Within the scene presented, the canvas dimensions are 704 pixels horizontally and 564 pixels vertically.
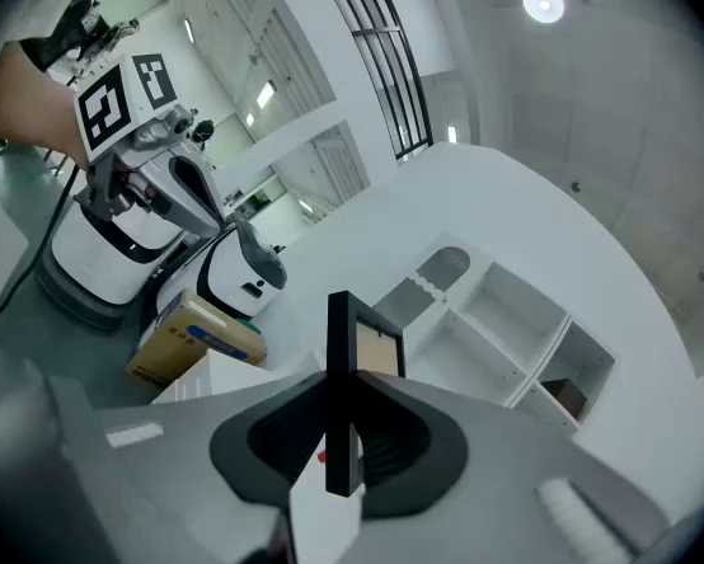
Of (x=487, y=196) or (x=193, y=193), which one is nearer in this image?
(x=193, y=193)

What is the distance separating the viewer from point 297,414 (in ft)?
0.256

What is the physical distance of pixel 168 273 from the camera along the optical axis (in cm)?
109.1

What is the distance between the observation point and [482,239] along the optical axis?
1.113 metres

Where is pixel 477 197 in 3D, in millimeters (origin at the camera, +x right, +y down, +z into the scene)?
(1014, -678, 1333)

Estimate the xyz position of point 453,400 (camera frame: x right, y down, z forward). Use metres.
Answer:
(0.042, 0.050, 0.068)

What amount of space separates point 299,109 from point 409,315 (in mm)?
2971

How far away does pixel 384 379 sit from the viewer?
0.319 feet

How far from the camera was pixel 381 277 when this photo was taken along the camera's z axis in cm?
125.4

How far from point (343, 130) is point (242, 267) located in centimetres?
166.9

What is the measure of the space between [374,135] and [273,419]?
7.514ft

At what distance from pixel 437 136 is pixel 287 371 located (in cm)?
413.7

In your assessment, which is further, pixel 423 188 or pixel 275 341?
pixel 423 188

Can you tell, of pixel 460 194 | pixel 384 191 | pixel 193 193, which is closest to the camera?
pixel 193 193

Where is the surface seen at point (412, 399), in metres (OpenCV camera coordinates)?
(0.026, 0.050, 0.074)

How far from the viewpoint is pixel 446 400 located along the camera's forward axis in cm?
6.9

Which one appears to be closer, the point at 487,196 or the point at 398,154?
the point at 487,196

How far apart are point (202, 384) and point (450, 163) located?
258.1 cm

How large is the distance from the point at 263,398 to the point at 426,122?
120.69 inches

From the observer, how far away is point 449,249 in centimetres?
89.0

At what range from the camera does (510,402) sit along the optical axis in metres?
0.479

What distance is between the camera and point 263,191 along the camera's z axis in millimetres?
5589

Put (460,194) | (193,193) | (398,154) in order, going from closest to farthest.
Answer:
(193,193) → (460,194) → (398,154)
